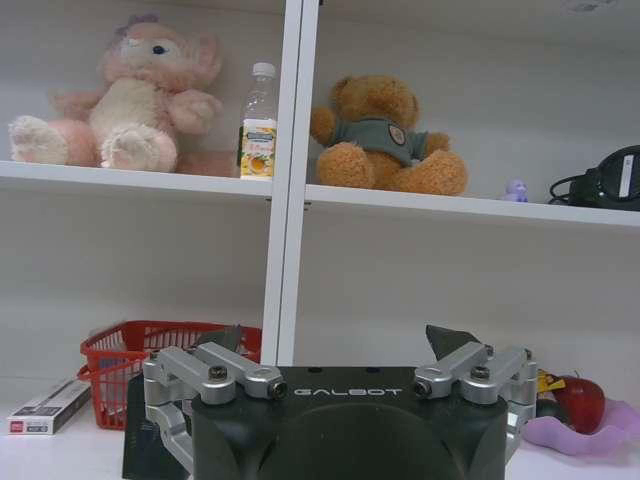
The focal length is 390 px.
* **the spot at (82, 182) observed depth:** 44.9 cm
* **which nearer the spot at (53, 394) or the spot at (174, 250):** the spot at (53, 394)
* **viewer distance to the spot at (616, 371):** 74.9 cm
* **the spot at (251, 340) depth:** 68.1 cm
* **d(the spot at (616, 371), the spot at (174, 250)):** 86.3 cm
